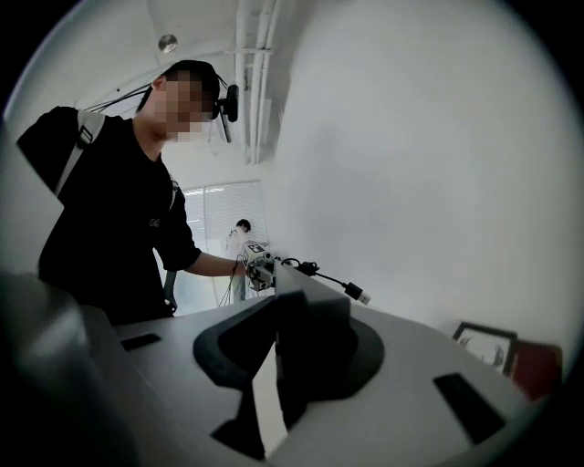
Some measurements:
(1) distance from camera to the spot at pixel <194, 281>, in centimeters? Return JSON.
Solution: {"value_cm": 219}
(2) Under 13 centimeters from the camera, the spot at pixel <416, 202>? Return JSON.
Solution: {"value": false}
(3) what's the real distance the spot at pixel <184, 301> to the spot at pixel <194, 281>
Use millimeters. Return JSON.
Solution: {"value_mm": 493}
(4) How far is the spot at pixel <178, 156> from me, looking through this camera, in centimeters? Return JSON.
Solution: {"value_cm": 178}
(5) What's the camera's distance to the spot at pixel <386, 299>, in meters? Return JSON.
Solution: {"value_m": 0.43}
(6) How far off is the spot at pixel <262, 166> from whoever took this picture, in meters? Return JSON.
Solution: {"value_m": 2.65}
